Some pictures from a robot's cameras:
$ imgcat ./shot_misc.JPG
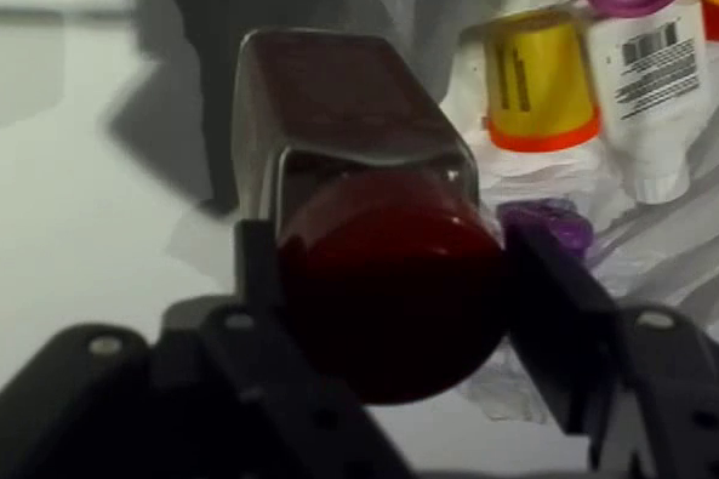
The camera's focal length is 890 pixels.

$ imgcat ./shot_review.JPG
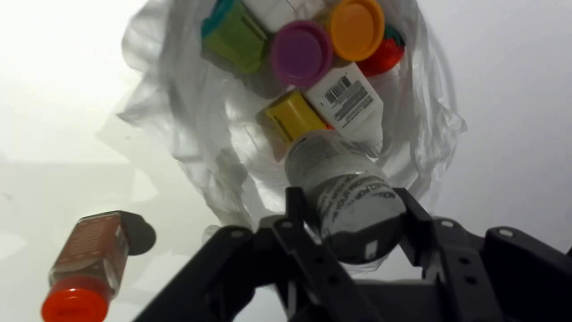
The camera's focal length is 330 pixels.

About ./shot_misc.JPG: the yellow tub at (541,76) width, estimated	46mm
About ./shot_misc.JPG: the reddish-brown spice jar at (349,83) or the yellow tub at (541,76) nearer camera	the reddish-brown spice jar
